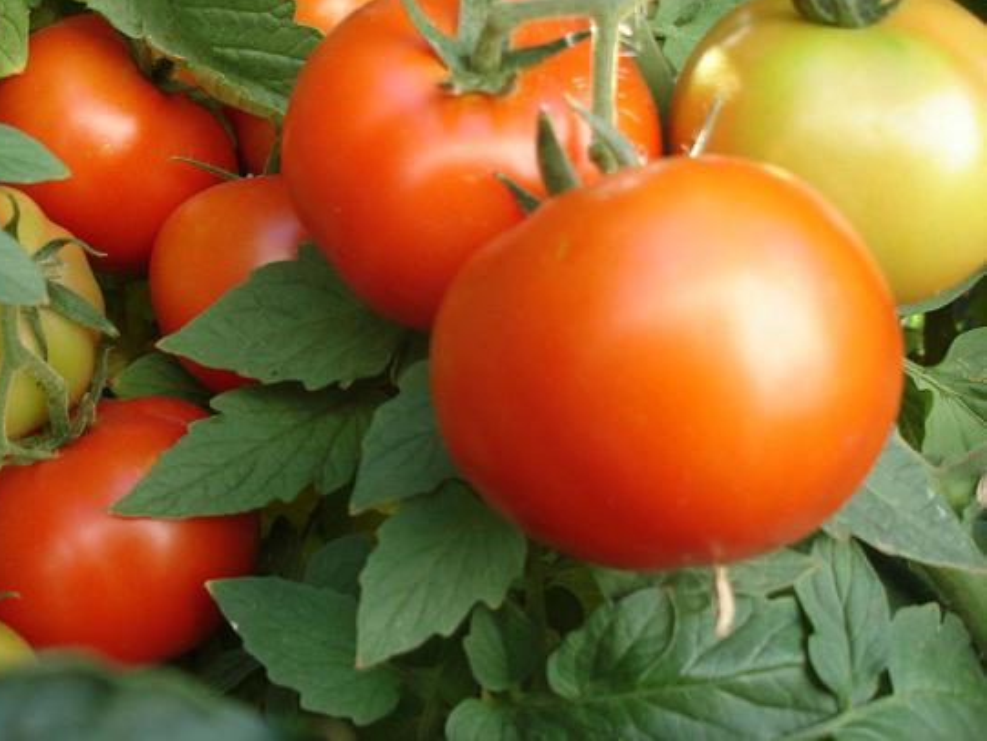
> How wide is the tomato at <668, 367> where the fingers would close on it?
72 millimeters
